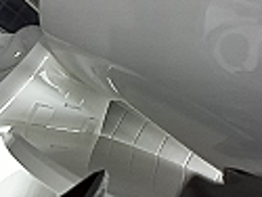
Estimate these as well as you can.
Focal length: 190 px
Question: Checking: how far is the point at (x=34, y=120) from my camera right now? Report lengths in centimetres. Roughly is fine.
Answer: From where the picture was taken, the point at (x=34, y=120) is about 33 centimetres away.

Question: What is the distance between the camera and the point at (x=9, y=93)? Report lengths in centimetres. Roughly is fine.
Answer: As far as I can tell, the point at (x=9, y=93) is 30 centimetres from the camera.

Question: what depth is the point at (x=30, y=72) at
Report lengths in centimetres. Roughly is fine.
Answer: The point at (x=30, y=72) lies at roughly 31 centimetres from the camera.

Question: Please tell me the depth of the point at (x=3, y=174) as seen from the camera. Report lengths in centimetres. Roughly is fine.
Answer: In this image, the depth of the point at (x=3, y=174) is roughly 32 centimetres.

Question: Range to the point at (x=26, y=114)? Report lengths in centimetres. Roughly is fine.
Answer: The point at (x=26, y=114) lies at roughly 32 centimetres from the camera.

